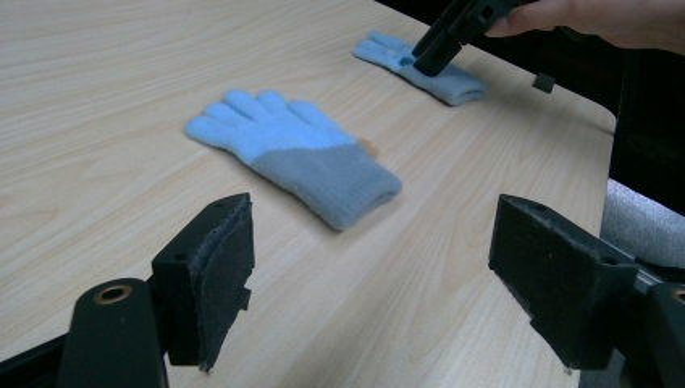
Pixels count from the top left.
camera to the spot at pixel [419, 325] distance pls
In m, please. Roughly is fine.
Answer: I'd say 0.16 metres.
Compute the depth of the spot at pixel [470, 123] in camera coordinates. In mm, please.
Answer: I'd say 300 millimetres.
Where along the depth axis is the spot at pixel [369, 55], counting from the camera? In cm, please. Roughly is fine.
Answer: Depth: 34 centimetres.
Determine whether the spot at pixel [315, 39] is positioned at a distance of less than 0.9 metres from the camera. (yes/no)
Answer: yes
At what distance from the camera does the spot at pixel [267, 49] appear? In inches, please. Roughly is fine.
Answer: It's 12 inches away.
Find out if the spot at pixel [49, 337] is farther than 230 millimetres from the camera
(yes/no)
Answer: no
